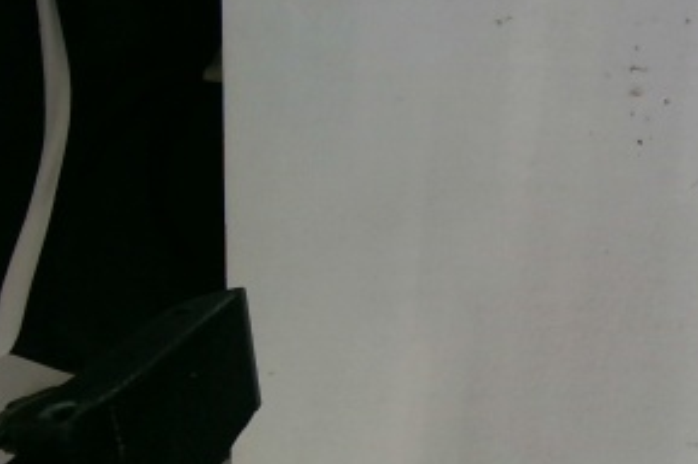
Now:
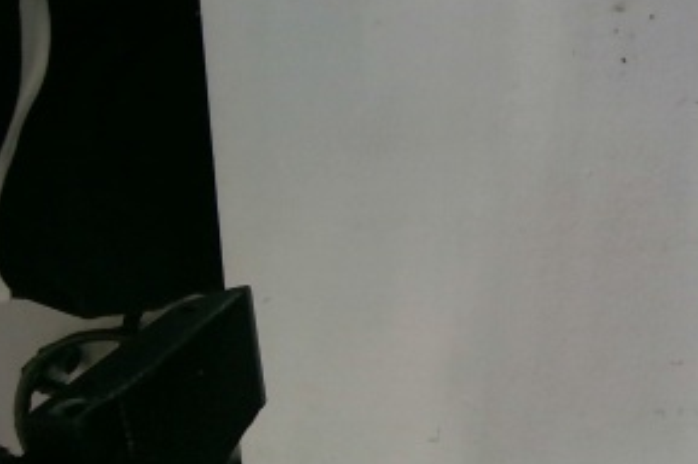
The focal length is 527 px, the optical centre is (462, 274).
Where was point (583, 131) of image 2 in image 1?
[599, 209]
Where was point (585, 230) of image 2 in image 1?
[601, 307]
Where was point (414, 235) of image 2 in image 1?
[427, 309]
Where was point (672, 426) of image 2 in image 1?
out of view
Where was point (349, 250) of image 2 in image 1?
[359, 323]
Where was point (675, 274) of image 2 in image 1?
[691, 353]
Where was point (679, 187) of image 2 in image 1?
[695, 266]
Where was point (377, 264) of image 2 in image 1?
[389, 338]
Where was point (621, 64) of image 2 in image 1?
[638, 145]
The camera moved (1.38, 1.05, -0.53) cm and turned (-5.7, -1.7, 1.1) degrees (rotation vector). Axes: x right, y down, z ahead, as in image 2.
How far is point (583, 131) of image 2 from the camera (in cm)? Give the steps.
In image 1: (599, 209)
Lens distortion: small
Without the rotation = (599, 209) rotated by (5.7, 1.7, -1.1) degrees = (617, 151)
Parallax in x = 617 - 583 = 34 px
Pixels from centre = 617 - 462 = 155 px
Depth = (focal length * move right - pixels from centre * move ahead) / parallax = (527 * 1.38 - 155 * (-0.53)) / 34 = (727.26 - (-82.15)) / 34 = 809.41 / 34 = 23.8 cm
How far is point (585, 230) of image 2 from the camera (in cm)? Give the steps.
In image 1: (601, 307)
Lens distortion: small
Without the rotation = (601, 307) rotated by (5.7, 1.7, -1.1) degrees = (618, 252)
Parallax in x = 618 - 585 = 33 px
Pixels from centre = 618 - 462 = 156 px
Depth = (focal length * move right - pixels from centre * move ahead) / parallax = (527 * 1.38 - 156 * (-0.53)) / 33 = (727.26 - (-82.68)) / 33 = 809.94 / 33 = 24.5 cm
